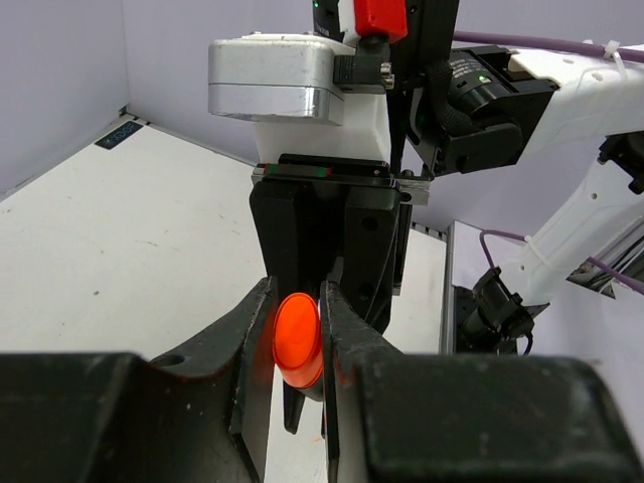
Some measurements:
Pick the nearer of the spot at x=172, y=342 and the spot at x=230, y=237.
The spot at x=172, y=342

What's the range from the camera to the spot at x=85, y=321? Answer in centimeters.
Around 49.2 cm

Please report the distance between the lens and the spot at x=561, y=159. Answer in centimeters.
Around 69.9 cm

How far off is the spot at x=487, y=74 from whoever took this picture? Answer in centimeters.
Around 24.5 cm

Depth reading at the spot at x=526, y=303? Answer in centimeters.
Around 51.2 cm

